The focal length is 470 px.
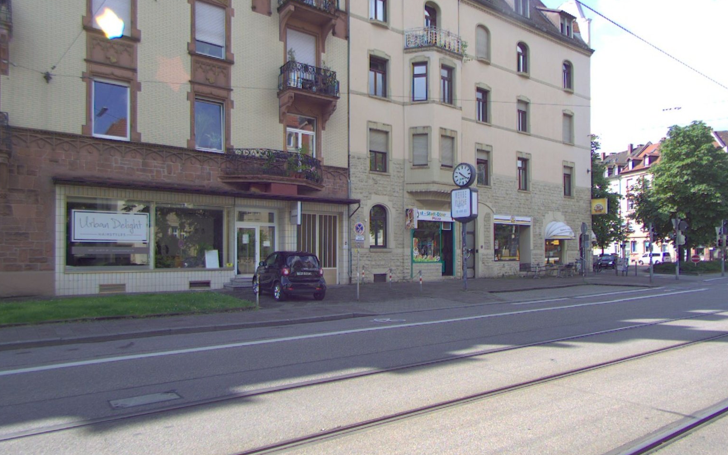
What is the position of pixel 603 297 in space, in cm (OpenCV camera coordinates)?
(862, 243, 1749)

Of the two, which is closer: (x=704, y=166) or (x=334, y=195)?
(x=334, y=195)

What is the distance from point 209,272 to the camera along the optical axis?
1733cm

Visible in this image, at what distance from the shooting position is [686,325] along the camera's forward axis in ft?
32.8

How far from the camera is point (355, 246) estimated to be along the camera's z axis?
21.6 meters

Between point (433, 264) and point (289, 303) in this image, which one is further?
point (433, 264)

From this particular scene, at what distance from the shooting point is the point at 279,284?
14.4m

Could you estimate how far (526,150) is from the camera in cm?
3017

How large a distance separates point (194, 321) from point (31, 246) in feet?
25.3

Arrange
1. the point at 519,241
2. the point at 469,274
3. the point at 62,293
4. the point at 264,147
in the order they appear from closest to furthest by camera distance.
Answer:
the point at 62,293 < the point at 264,147 < the point at 469,274 < the point at 519,241

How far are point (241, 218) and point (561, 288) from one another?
15390 mm

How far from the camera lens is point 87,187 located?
1496 cm

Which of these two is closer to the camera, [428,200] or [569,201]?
[428,200]

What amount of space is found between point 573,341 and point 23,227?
1527 cm

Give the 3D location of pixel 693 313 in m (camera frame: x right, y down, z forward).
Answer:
(7.97, 2.02, 11.87)

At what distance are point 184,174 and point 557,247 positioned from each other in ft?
82.2

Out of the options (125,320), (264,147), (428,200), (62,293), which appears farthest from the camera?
(428,200)

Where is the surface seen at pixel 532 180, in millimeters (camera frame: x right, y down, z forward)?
(10529, -2820, 30370)

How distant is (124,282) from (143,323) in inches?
265

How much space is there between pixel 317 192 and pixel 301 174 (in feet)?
5.24

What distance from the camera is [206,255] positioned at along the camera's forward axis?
1751 centimetres

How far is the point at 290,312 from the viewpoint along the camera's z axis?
12.0 meters

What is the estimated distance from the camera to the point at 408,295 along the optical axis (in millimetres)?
16425
